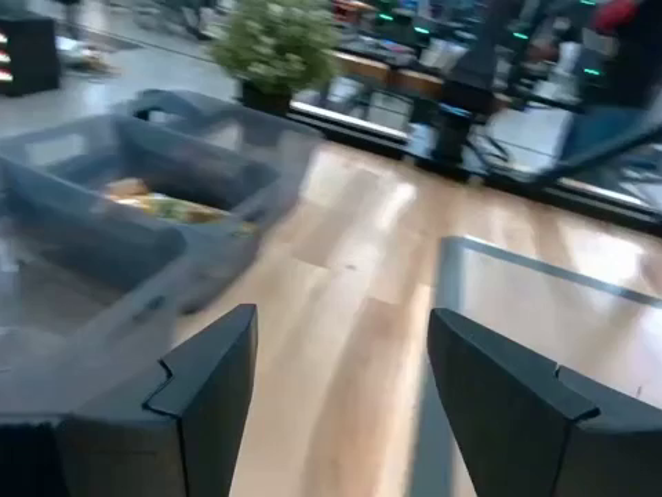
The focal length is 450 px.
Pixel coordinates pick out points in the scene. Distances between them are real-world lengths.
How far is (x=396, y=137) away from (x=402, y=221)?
283 millimetres

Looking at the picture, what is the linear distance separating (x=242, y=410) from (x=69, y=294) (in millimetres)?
289

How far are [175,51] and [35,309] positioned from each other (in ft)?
15.395

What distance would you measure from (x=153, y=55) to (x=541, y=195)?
427.4 centimetres

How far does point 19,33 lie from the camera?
2.659 m

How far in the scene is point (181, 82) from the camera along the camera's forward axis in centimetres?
364.4

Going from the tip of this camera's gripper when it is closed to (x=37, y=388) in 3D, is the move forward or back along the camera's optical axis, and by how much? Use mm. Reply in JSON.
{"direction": "forward", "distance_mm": 71}

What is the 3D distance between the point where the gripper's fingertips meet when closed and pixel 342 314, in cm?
26.1

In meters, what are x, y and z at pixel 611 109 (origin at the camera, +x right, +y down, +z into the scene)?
(1.076, -0.533, 1.752)

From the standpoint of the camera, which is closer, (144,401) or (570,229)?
(144,401)

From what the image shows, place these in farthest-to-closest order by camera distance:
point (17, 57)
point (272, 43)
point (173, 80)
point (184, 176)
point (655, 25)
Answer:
1. point (173, 80)
2. point (17, 57)
3. point (655, 25)
4. point (272, 43)
5. point (184, 176)

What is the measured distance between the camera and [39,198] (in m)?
0.308

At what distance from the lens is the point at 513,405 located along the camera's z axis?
7.5cm

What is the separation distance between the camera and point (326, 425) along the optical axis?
0.272 meters

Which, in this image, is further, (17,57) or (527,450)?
(17,57)

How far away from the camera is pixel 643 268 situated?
0.572 m

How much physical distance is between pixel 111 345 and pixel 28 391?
0.144 ft

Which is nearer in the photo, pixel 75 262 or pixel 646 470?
pixel 646 470

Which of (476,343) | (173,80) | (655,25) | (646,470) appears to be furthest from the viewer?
(173,80)

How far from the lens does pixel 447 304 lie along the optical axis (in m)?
0.413

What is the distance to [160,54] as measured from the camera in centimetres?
420.1

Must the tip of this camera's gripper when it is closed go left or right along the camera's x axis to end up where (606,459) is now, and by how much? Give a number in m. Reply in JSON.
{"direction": "right", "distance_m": 0.029}

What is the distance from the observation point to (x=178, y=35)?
4.540 metres

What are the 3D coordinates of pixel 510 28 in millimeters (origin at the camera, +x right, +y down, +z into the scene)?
(250, -307, 631)

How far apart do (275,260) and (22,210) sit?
20.4 cm

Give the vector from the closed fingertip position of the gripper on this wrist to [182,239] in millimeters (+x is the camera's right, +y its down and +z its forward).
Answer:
(-96, -25, 159)

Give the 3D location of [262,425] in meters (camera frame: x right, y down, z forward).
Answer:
(-0.041, 0.105, 0.262)
